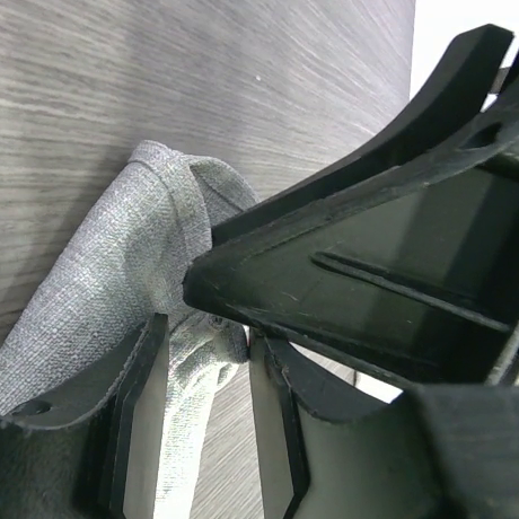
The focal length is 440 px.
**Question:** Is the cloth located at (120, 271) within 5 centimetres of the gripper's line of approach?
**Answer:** Yes

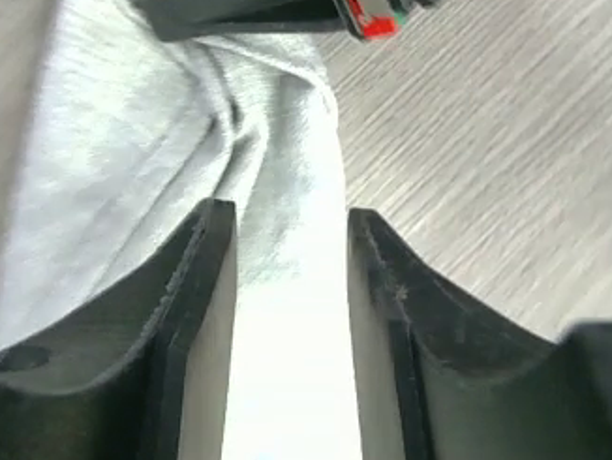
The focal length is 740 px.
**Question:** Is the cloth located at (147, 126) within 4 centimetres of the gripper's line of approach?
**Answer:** No

